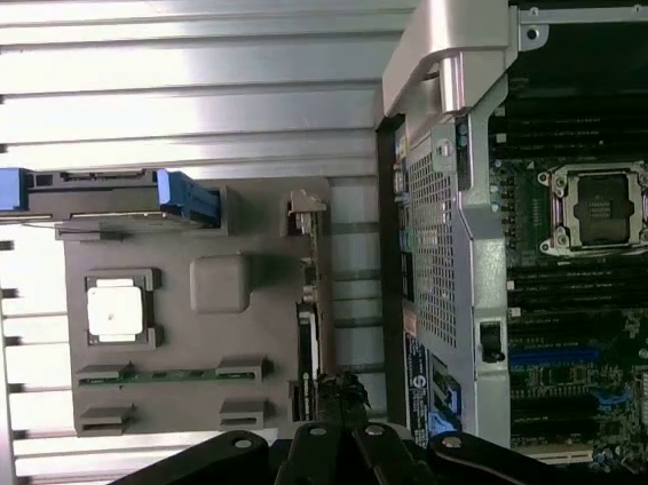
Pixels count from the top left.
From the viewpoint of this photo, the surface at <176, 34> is 14.6 inches away.
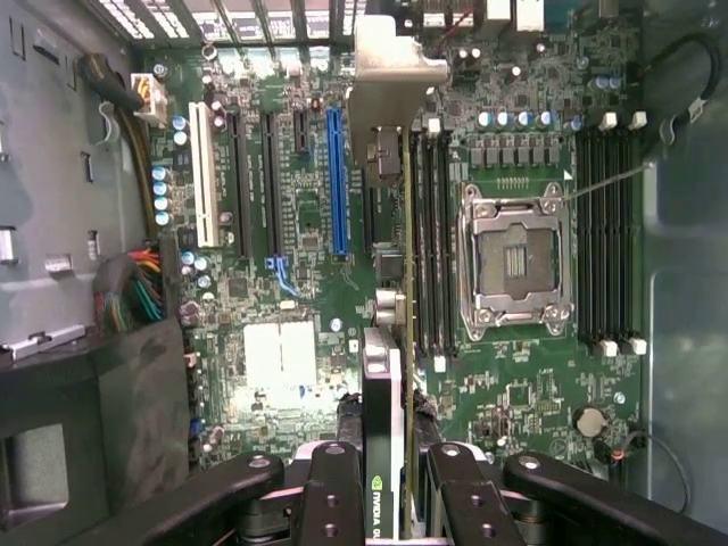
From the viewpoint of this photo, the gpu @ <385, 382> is 5.2 inches away.
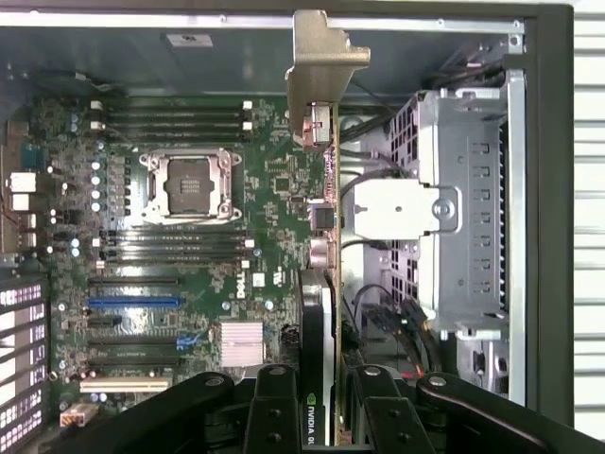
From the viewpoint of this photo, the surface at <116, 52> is 10.9 inches away.
